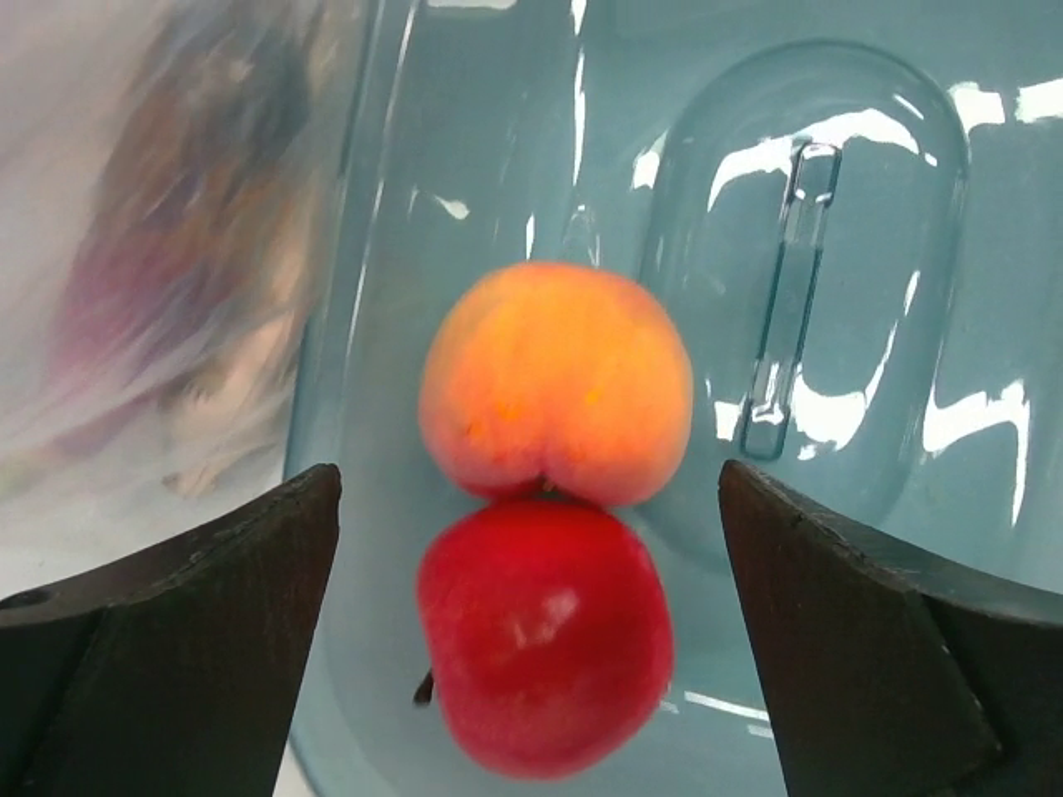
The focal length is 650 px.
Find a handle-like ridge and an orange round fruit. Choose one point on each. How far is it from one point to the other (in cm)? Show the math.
Handle-like ridge: pixel (789, 299), depth ≈ 21.5 cm
Orange round fruit: pixel (557, 384), depth ≈ 16.4 cm
Gap across the image ≈ 8.4 cm
Depth gap = 21.5 - 16.4 = 5.1 cm
Straight-line distance = √(gap across the image² + depth gap²) = √(8.4² + 5.1²) = 9.8 cm
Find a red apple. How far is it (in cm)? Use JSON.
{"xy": [545, 650], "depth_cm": 16.2}
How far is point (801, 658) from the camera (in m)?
0.10
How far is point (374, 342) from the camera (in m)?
0.25
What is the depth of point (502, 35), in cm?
23.6
